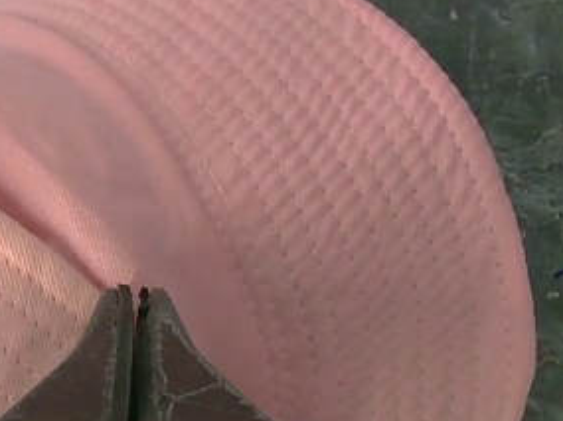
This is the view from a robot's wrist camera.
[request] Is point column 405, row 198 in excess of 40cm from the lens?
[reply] no
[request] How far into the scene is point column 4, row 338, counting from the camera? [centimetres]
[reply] 13.6cm
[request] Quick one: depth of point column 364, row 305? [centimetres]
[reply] 19.2cm
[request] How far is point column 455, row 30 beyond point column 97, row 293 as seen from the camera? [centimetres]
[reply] 16.1cm
